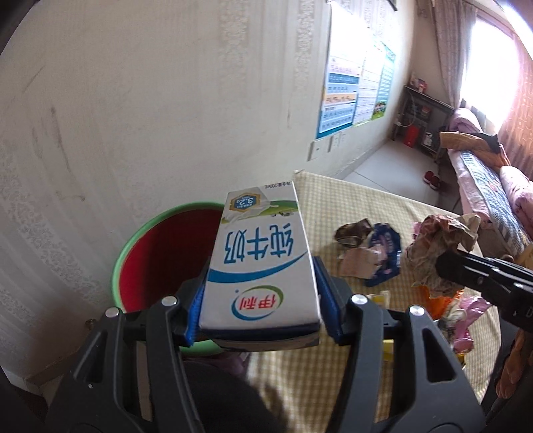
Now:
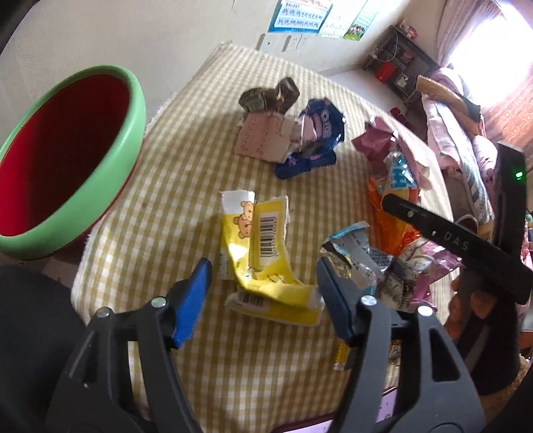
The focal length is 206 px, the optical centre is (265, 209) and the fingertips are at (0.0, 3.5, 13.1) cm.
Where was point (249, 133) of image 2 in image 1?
[347, 262]
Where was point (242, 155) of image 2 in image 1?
[343, 276]
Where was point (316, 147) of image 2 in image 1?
[386, 262]
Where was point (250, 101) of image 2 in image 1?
[343, 239]
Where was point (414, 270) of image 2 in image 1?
[452, 320]
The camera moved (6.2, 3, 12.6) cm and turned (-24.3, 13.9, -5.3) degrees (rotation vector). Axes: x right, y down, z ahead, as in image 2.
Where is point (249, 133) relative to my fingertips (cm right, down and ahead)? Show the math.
In image 1: (347, 262)
Lens distortion: too large to triangulate
Depth by eye: about 18.1 cm
Right of the camera: about -1.4 cm
Down from the camera: about -7.0 cm
From the fingertips = (right, down, depth) - fingertips = (-1.4, -7.0, 18.1) - (0.0, 3.5, 13.1) = (-1.4, -10.5, 5.0) cm
If I closed now, would that point be between the fingertips? no
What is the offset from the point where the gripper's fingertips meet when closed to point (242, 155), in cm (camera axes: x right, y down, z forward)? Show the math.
In image 1: (343, 276)
Lens distortion: too large to triangulate
Depth by eye: about 19.3 cm
Right of the camera = (x - centre x) * depth / focal length = (242 - 265) * 19.3 / 206 = -2.2 cm
Down from the camera = (y - centre y) * depth / focal length = (155 - 209) * 19.3 / 206 = -5.1 cm
From the fingertips = (right, down, depth) - fingertips = (-2.2, -5.1, 19.3) - (0.0, 3.5, 13.1) = (-2.2, -8.6, 6.2) cm
If I closed now, would that point be between the fingertips? no
